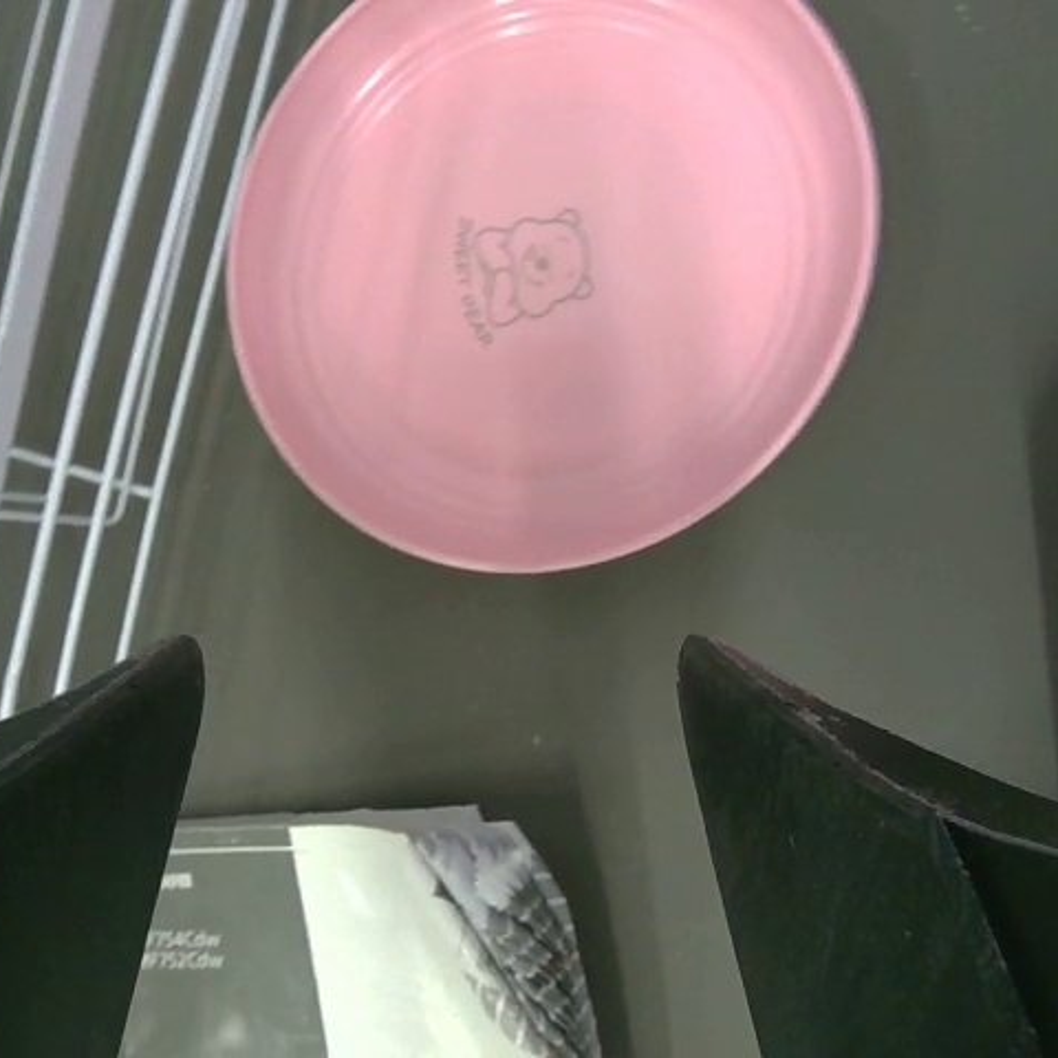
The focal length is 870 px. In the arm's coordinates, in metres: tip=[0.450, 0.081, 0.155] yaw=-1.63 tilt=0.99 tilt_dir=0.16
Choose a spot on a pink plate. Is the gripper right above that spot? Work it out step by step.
Pink plate: pixel (556, 241)
Spot straight below the gripper: (578, 632)
Gap right in the picture ≈ -0.003 m
Gap up in the picture ≈ 0.123 m
Picture right, in the arm's axes = (cos(yaw), sin(yaw)) = (cos(-1.63), sin(-1.63)) = (-0.059, -0.998)
Picture up, in the arm's axes = (-sin(yaw), cos(yaw)) = (0.998, -0.059)
Move = gap right × picture right + gap up × picture up = -0.003 × (-0.059, -0.998) + 0.123 × (0.998, -0.059) = (0.123, -0.004) m
Target = tip + move = (0.450, 0.081) + (0.123, -0.004) = (0.573, 0.077) m
Length of the move = √(0.123² + (-0.004)²) = 0.123 m
Lined up (within 0.02 m)? 0.123 ≥ 0.02, so no
